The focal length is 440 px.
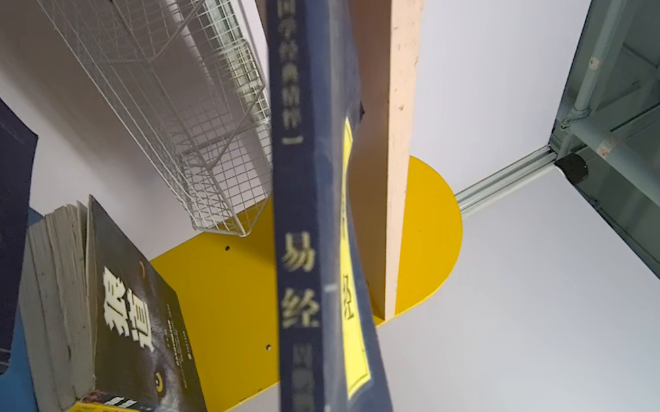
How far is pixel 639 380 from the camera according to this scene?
2.561ft

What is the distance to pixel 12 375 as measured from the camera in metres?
0.265

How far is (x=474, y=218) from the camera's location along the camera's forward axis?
962 mm

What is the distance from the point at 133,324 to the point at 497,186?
822 mm

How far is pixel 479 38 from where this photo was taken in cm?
70.9

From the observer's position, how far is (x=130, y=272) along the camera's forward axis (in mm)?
394

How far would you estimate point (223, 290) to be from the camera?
0.516 metres

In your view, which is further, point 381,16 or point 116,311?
point 116,311

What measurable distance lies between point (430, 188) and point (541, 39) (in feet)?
1.365

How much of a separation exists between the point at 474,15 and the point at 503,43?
9.8 centimetres

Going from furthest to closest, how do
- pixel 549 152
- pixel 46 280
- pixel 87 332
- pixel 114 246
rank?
pixel 549 152 > pixel 114 246 > pixel 46 280 > pixel 87 332

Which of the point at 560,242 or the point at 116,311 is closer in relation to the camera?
the point at 116,311

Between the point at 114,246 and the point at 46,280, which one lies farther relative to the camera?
the point at 114,246

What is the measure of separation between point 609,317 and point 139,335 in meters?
0.826

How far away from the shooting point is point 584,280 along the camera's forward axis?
2.876 ft

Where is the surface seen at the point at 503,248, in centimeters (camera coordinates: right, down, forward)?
(34.7, 8.4, 92.4)

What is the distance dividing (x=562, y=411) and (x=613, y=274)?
0.899ft

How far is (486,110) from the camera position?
837 mm

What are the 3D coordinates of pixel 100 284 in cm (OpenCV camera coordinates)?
(-17.3, 5.6, 31.9)

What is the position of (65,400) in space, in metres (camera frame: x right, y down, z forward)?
(-0.174, 0.120, 0.271)

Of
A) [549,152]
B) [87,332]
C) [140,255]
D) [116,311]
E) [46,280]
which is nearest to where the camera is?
[87,332]

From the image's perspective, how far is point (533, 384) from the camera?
2.579ft
